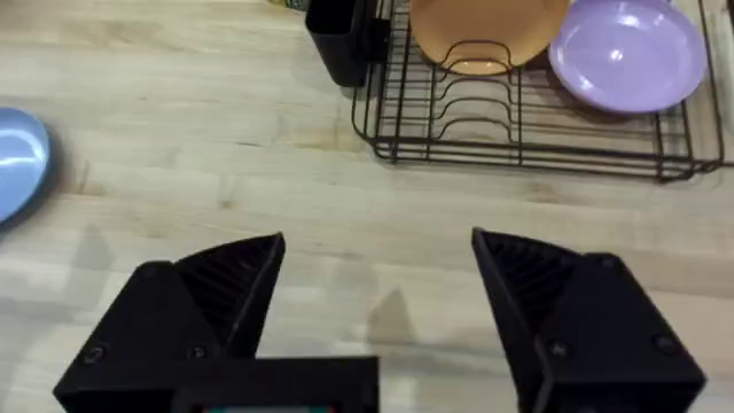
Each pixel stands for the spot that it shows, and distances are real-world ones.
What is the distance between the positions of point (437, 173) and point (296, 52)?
0.877ft

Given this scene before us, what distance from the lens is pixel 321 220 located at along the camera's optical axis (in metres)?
0.512

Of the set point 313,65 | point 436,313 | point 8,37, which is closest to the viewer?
point 436,313

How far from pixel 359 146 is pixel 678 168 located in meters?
0.383

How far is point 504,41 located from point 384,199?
24.6 centimetres

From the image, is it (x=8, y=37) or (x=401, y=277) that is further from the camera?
(x=8, y=37)

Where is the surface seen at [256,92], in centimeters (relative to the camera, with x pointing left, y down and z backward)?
(15.9, -14.9, -57.5)

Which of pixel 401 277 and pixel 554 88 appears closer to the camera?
pixel 401 277

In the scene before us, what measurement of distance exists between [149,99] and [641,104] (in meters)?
0.630

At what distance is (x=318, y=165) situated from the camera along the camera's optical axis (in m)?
0.535

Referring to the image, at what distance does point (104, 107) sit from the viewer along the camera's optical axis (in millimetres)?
587

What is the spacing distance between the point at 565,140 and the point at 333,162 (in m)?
0.291

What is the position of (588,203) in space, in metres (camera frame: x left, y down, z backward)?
(-0.255, 0.004, -0.493)

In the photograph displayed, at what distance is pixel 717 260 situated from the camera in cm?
46.2

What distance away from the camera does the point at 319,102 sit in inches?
22.15

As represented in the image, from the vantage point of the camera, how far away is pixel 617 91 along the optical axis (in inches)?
19.71

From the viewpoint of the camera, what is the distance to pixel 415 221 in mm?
502

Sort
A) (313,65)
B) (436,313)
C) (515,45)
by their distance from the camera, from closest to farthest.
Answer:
(436,313) → (515,45) → (313,65)

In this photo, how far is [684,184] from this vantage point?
0.492 m

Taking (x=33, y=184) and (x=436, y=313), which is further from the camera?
(x=33, y=184)

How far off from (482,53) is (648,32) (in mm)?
204

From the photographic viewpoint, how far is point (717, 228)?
18.61 inches

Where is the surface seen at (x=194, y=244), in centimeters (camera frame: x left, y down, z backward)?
(21.9, 5.5, -51.6)
